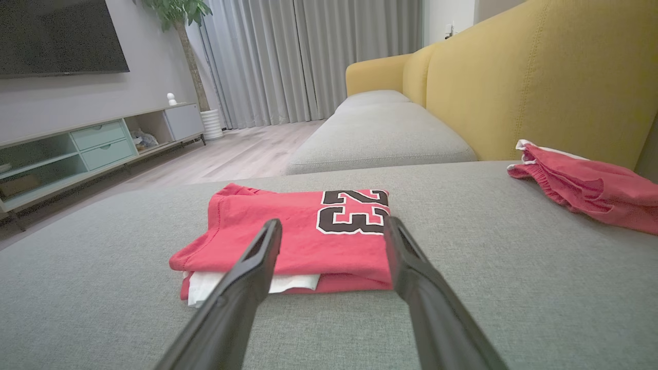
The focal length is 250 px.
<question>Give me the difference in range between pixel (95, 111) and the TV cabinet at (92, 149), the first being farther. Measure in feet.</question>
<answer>1.0</answer>
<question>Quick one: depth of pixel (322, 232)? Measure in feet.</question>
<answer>0.8</answer>
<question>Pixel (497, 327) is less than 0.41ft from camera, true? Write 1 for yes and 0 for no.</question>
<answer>0</answer>
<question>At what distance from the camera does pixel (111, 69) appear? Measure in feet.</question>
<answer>7.0</answer>
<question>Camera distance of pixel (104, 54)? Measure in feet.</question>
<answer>6.9</answer>
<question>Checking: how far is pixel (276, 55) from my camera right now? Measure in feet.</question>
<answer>11.4</answer>
